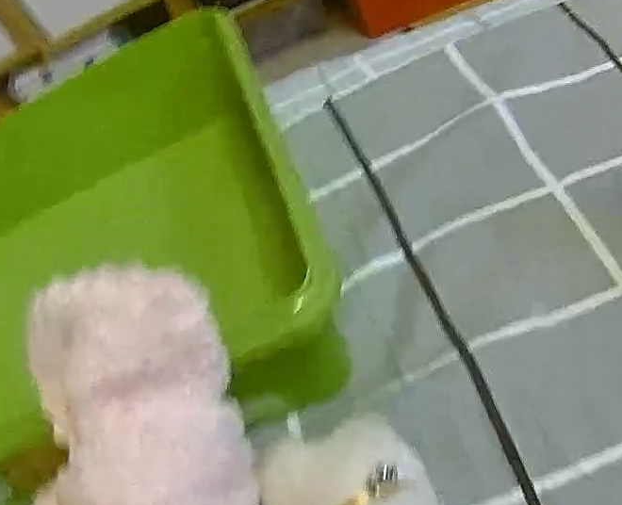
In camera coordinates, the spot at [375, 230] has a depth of 12 in.
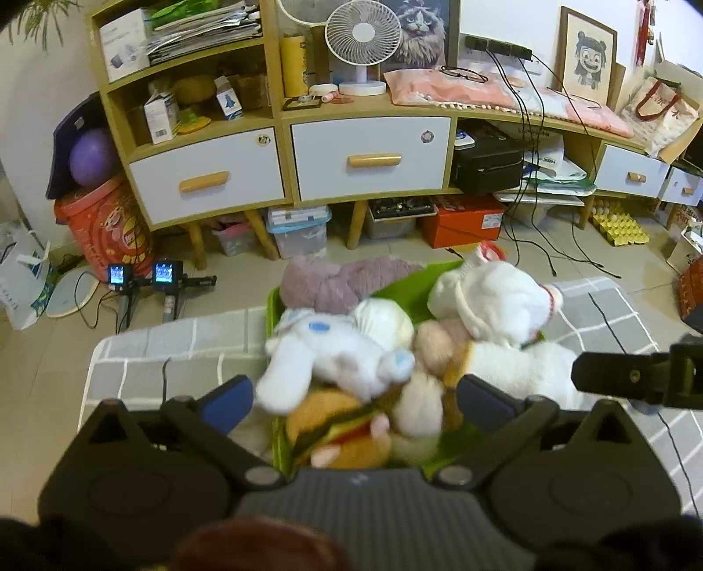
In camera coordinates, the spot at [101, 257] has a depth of 30 in.
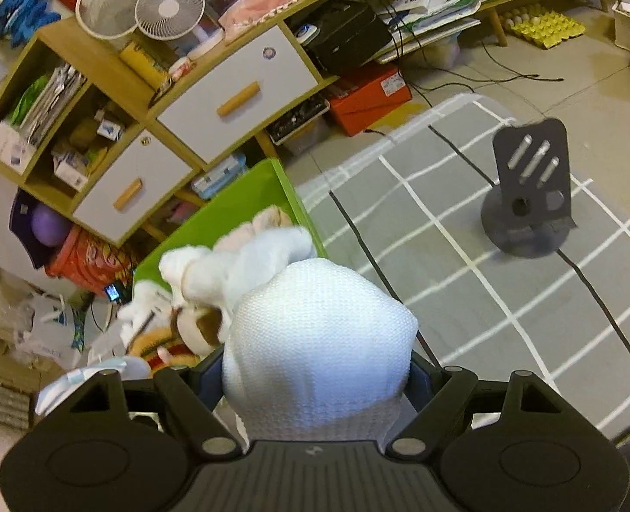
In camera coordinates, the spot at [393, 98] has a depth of 33 in.
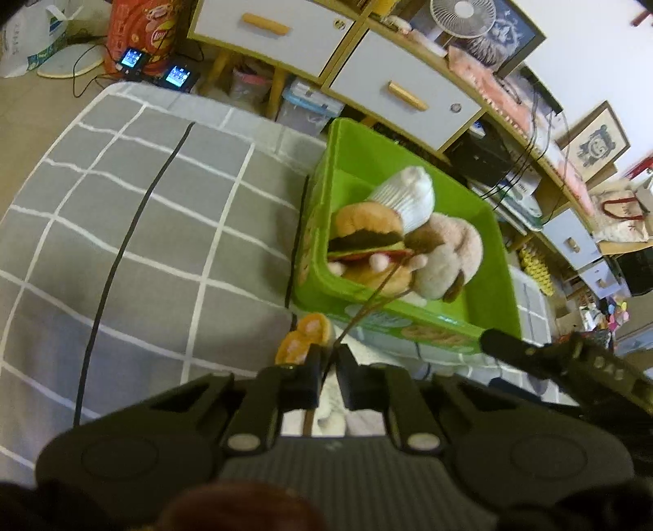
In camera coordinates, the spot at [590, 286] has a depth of 48 in.
